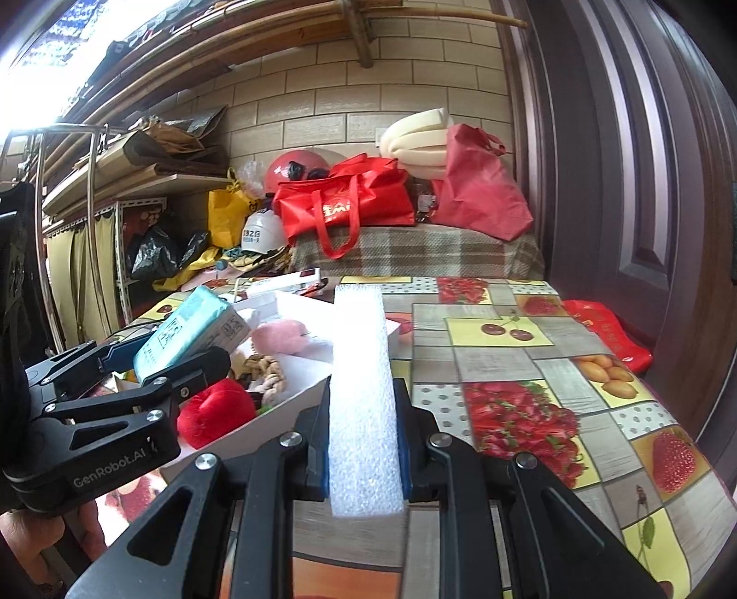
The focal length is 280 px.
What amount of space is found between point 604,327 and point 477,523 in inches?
30.53

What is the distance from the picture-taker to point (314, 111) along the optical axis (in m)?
0.949

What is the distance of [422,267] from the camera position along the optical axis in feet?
2.522

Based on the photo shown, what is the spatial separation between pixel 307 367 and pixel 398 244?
55.9cm

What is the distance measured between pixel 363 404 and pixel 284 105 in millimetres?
1303

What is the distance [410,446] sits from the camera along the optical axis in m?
0.077

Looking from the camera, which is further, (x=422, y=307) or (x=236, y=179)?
(x=236, y=179)

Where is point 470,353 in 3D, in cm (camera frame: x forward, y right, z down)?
(34.9, 13.4, 5.4)

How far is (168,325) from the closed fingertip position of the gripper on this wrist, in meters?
0.125

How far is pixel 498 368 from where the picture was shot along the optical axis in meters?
0.310

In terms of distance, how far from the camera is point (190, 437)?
164 millimetres

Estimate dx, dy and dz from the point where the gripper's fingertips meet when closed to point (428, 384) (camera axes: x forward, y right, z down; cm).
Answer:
(16.4, 6.6, 4.2)

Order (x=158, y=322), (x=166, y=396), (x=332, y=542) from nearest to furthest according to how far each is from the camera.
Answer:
(x=166, y=396), (x=332, y=542), (x=158, y=322)

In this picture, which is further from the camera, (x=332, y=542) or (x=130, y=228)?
(x=130, y=228)

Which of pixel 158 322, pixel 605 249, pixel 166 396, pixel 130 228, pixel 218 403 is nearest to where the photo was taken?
pixel 166 396

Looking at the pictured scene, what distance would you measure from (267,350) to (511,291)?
484 millimetres

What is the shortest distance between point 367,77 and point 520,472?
129.4 centimetres

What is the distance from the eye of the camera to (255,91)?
0.926 meters

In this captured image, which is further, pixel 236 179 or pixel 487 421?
pixel 236 179

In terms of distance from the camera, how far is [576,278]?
2.220ft

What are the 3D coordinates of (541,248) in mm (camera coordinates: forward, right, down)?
(722, 528, -190)

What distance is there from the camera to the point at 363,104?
3.026 ft

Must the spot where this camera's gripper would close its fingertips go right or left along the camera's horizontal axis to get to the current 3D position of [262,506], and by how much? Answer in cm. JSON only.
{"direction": "left", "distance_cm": 2.5}

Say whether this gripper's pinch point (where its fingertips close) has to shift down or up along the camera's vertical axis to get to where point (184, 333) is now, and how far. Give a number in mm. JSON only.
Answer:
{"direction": "up", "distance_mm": 24}

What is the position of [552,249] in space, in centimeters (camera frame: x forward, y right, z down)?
(67.0, 53.3, -17.6)

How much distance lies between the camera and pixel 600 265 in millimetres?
630

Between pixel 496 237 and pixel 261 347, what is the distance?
63.2 cm
